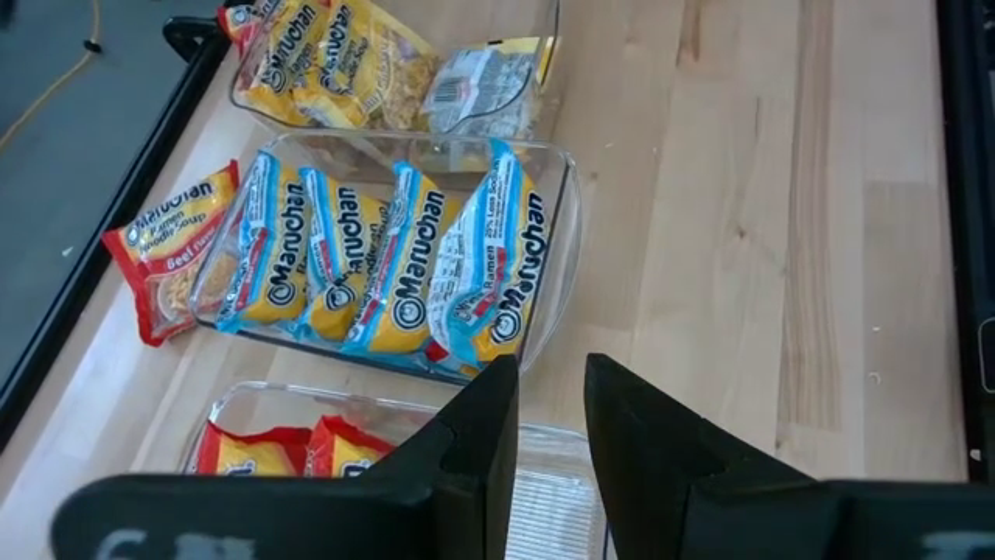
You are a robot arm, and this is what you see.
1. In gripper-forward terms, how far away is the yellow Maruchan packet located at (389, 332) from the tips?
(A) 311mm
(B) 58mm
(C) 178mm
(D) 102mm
(C) 178mm
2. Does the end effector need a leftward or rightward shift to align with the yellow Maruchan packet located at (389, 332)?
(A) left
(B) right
(A) left
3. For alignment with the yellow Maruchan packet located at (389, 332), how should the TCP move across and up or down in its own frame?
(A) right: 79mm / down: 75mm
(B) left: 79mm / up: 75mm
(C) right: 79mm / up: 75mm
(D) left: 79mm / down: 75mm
(D) left: 79mm / down: 75mm
